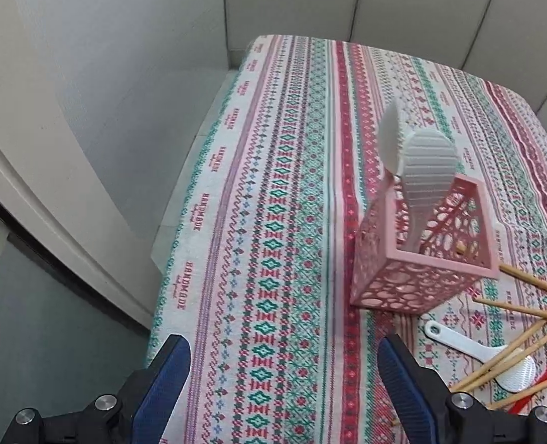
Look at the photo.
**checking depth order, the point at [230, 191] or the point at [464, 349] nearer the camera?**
point at [464, 349]

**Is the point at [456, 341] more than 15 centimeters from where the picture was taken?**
Yep

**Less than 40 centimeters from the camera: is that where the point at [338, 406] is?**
Yep

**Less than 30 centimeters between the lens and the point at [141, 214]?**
Nope

